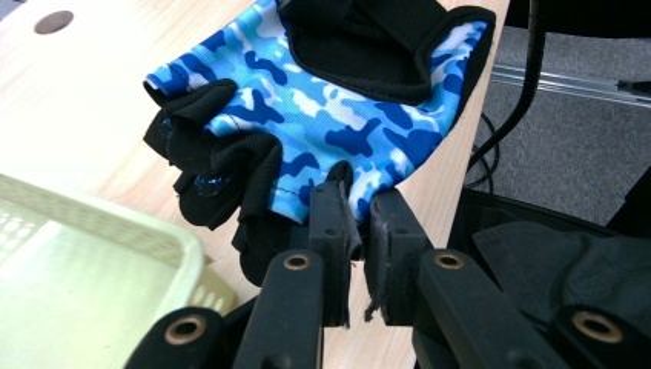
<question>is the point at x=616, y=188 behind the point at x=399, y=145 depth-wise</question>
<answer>Yep</answer>
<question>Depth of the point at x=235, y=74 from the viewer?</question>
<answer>9.7cm</answer>
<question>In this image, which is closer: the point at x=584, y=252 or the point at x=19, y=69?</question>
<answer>The point at x=584, y=252</answer>
